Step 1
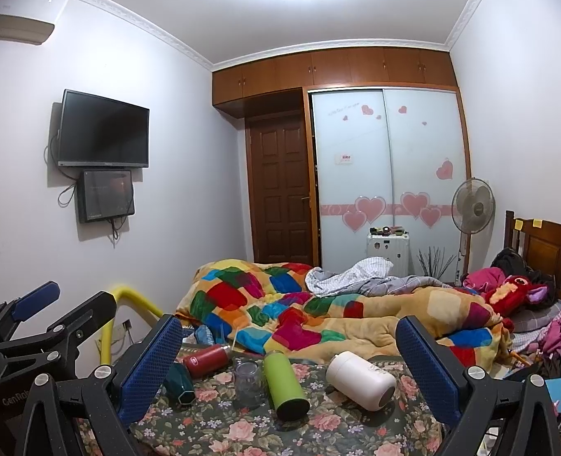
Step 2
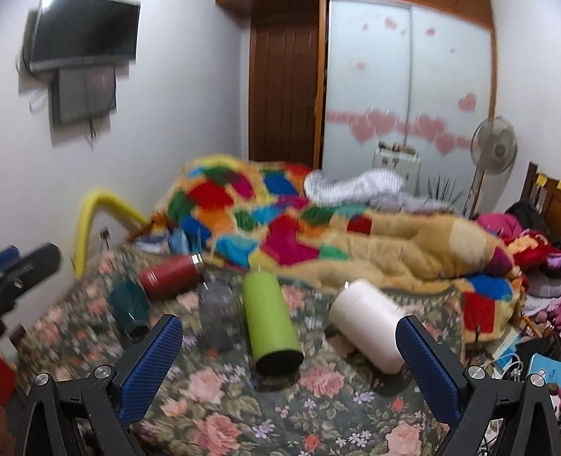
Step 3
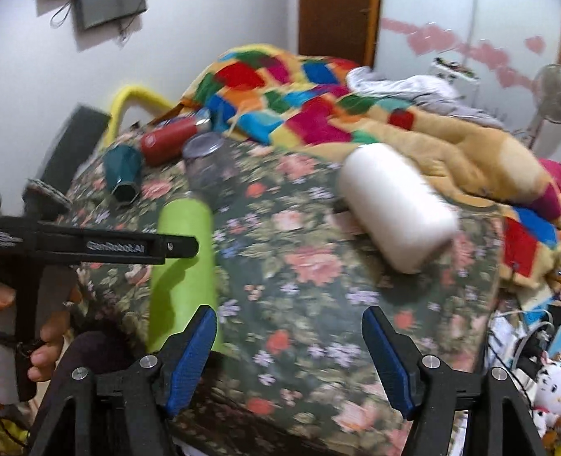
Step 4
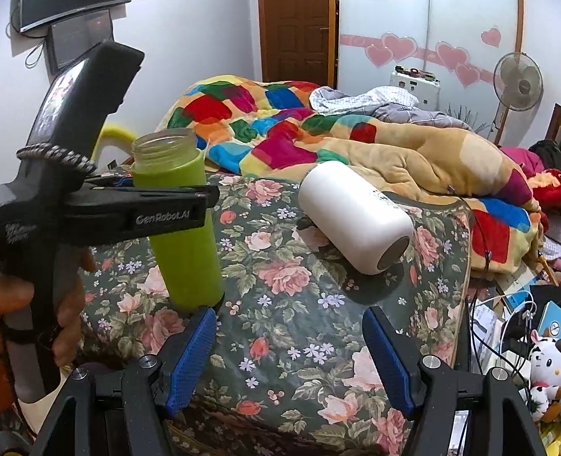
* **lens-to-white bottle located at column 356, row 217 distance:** 0.25 m.
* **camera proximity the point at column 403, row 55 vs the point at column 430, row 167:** The point at column 430, row 167.
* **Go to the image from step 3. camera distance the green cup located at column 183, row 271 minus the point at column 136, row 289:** -0.06 m.
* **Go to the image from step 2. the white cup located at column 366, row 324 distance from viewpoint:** 0.30 m.
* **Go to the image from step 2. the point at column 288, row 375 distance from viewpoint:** 0.31 m.
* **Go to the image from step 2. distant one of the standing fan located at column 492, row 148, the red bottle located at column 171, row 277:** The standing fan.
